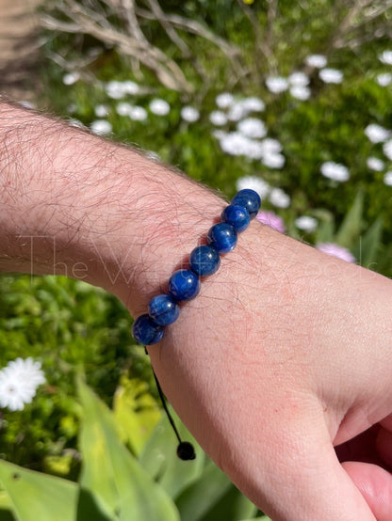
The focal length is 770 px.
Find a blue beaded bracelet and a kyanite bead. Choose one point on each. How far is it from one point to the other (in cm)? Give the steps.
Blue beaded bracelet: at (192, 283), depth: about 24.5 cm
Kyanite bead: at (204, 260), depth: about 24.7 cm
Offset across the image: about 0.8 cm
Depth offset = 24.7 - 24.5 = 0.2 cm
Total distance = sqrt(offset across the image^2 + depth offset^2) = sqrt(0.8^2 + 0.2^2) = 0.8 cm
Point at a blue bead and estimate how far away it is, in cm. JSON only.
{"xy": [184, 285], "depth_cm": 24.4}
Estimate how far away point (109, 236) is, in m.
0.262
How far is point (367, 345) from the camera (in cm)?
24.3
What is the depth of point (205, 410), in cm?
24.5
